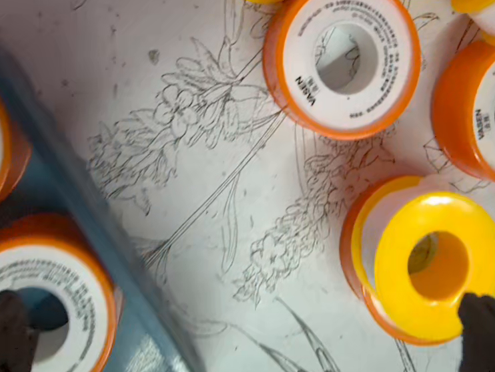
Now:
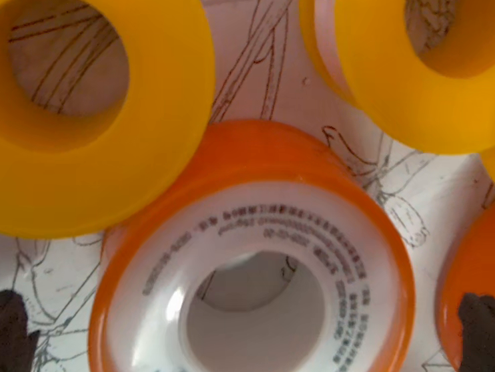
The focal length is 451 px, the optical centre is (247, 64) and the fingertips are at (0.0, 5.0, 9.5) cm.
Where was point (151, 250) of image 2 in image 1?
[303, 14]
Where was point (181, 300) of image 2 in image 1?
[314, 43]
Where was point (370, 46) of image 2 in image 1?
out of view
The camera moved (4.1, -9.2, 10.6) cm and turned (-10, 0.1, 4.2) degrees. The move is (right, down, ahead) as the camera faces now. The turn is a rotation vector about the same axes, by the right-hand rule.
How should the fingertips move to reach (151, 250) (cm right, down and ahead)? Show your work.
Match in image 1: (303, 14)
Lens distortion: small
With the camera's turn undone = (303, 14) rotated by (10, -0.1, -4.2) degrees = (297, -72)
Disparity in y = -72 - 250 = -322 px
Pixels from centre = -72 - 64 = -136 px
Depth = (focal length · move down - pixels from centre · move ahead) / disparity = (451 · (-9.2) - (-136) · 10.6) / (-322) = (-4149.2 - (-1441.6)) / (-322) = -2707.6 / (-322) = 8.4 cm
Right of the camera ≈ -1.8 cm
Down from the camera ≈ 3.2 cm
From the fingertips = (right, down, depth) - fingertips = (-1.8, 3.2, 8.4) - (0.0, 5.0, 9.5) = (-1.8, -1.8, -1.1) cm
Between the fingers? no
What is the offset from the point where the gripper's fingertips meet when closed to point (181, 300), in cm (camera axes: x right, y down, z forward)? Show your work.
Match in image 1: (314, 43)
Lens distortion: small
With the camera's turn undone = (314, 43) rotated by (10, -0.1, -4.2) degrees = (310, -42)
Disparity in y = -42 - 300 = -342 px
Pixels from centre = -42 - 64 = -106 px
Depth = (focal length · move down - pixels from centre · move ahead) / disparity = (451 · (-9.2) - (-106) · 10.6) / (-342) = (-4149.2 - (-1123.6)) / (-342) = -3025.6 / (-342) = 8.8 cm
Right of the camera ≈ -1.3 cm
Down from the camera ≈ 4.3 cm
From the fingertips = (right, down, depth) - fingertips = (-1.3, 4.3, 8.8) - (0.0, 5.0, 9.5) = (-1.3, -0.7, -0.7) cm
Between the fingers? yes
